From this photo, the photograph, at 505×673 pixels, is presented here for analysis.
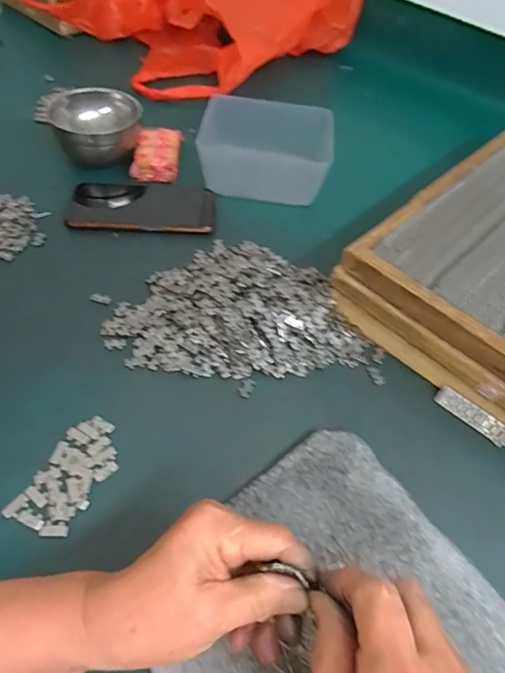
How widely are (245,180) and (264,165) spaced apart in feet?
0.09

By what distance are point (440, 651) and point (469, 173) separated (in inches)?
18.15

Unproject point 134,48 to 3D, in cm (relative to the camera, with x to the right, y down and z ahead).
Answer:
(-19.9, -48.6, 79.1)

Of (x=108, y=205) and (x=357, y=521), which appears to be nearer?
(x=357, y=521)

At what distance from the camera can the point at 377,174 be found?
854 mm

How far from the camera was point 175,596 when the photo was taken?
0.23m

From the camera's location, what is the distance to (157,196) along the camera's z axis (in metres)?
0.63

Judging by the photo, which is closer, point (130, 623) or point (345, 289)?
point (130, 623)

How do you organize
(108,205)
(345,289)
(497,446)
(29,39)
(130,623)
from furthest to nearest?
(29,39) > (108,205) > (345,289) > (497,446) > (130,623)

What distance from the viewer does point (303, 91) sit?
79.0 cm

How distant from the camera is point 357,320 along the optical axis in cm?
45.0

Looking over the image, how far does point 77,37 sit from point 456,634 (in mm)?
993

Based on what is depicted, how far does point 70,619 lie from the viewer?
0.24m

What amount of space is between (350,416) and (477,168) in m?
0.32

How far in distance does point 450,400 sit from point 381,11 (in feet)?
2.32

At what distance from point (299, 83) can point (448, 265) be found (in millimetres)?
530

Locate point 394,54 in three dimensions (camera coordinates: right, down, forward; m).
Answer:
(0.242, -0.478, 0.796)

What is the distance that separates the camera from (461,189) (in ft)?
1.59

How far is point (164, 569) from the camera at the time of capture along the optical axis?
0.24 m

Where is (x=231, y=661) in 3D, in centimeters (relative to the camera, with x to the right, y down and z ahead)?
(-1.3, 19.3, 27.9)

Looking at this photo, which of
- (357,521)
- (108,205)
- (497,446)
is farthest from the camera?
(108,205)

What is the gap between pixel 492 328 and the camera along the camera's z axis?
0.37m
